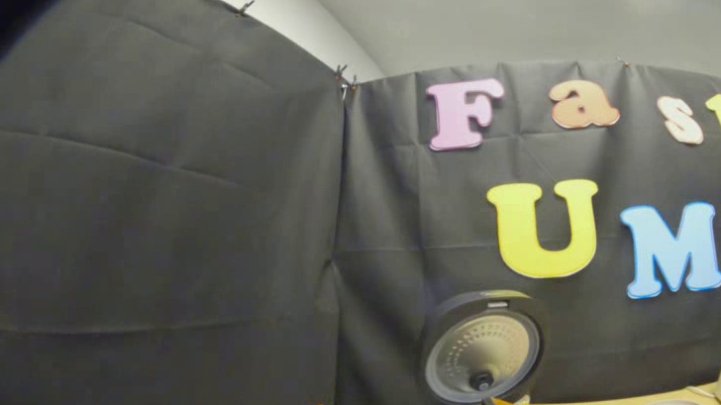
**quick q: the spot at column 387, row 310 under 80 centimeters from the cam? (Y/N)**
N.

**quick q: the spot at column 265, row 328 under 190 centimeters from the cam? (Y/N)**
Y.

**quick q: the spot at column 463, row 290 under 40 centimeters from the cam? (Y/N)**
N.

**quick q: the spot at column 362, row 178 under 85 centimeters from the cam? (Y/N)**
N.

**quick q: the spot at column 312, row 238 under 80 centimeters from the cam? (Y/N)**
N.

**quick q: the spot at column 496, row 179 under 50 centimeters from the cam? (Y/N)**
N.

